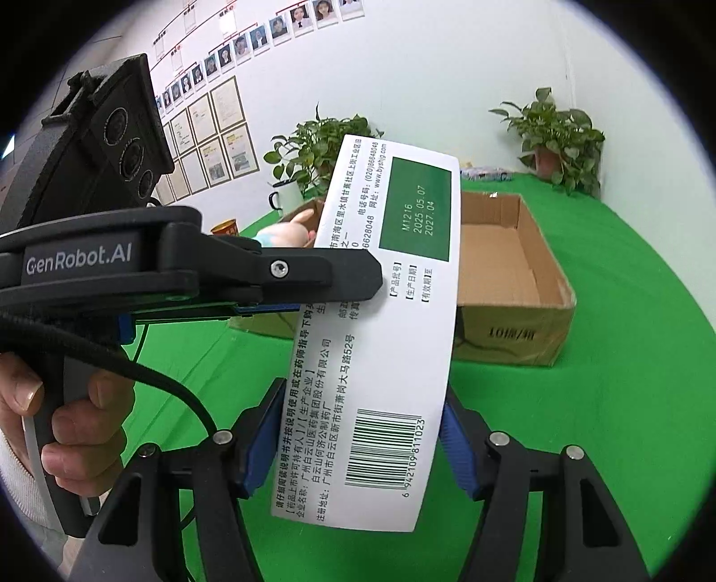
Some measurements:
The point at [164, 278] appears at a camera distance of 5.0 cm.
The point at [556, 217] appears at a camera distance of 48.3 cm.
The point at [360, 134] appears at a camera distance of 94.5 cm.
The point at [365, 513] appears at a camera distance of 8.9 cm.
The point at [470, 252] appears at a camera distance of 39.1 cm.
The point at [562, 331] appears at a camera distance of 19.0 cm.
